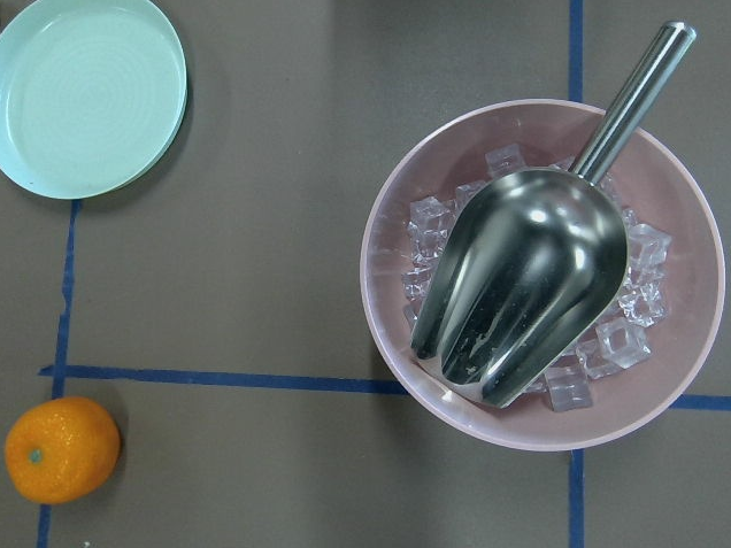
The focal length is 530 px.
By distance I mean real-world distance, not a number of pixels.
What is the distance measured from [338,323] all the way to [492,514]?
0.579 ft

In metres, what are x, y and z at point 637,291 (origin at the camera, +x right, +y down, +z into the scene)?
(0.173, 0.011, 0.339)

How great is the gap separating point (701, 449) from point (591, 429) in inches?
5.06

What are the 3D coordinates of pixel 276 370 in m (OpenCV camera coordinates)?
(-0.069, 0.075, 0.411)

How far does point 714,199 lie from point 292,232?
0.32 metres

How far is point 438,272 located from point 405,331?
0.05m

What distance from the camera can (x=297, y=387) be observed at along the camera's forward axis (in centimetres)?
40.8

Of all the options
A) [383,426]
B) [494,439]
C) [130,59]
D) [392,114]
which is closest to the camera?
[494,439]

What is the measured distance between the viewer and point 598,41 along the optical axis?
0.41m

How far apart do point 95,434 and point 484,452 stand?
0.924ft

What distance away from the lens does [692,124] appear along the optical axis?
39.3cm

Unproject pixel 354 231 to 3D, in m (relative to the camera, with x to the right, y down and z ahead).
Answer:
(-0.009, -0.033, 0.416)

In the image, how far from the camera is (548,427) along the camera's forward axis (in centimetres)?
31.8

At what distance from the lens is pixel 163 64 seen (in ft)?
1.47

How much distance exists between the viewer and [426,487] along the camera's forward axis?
15.26 inches

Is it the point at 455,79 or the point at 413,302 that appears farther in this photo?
the point at 455,79

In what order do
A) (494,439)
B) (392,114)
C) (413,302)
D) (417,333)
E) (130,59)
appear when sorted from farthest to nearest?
1. (130,59)
2. (392,114)
3. (413,302)
4. (417,333)
5. (494,439)

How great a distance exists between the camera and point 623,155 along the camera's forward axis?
1.078ft

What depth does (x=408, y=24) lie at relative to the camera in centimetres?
42.9

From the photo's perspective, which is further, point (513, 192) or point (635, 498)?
point (635, 498)

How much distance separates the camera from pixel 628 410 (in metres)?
0.30

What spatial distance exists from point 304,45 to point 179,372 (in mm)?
284

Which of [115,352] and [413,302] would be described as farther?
[115,352]
